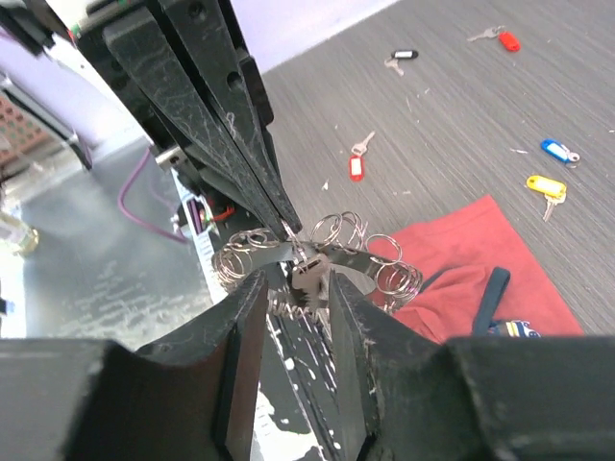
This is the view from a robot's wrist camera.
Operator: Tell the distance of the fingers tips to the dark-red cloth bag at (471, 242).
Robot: 42.2 centimeters
